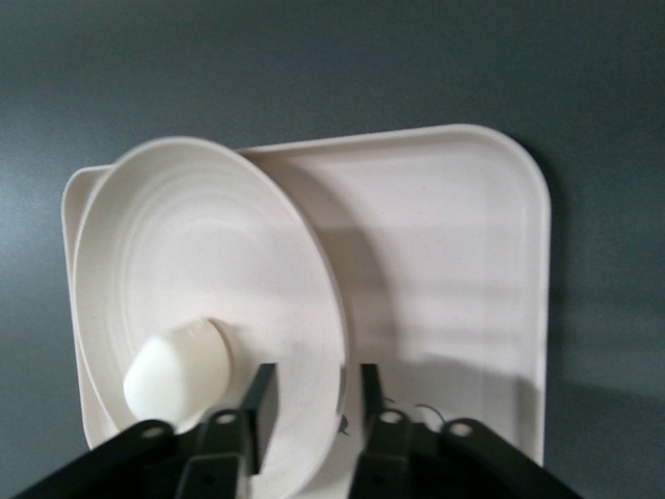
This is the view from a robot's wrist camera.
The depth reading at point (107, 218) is 24.3 centimetres.
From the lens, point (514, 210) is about 15.7 centimetres away.
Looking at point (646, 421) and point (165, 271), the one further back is point (165, 271).
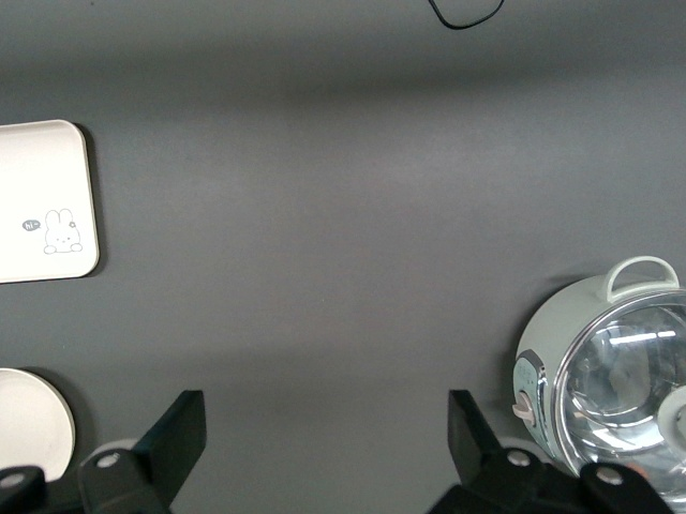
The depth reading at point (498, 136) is 53.9 centimetres.
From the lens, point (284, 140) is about 56.3 centimetres away.
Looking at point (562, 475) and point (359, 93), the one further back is point (359, 93).
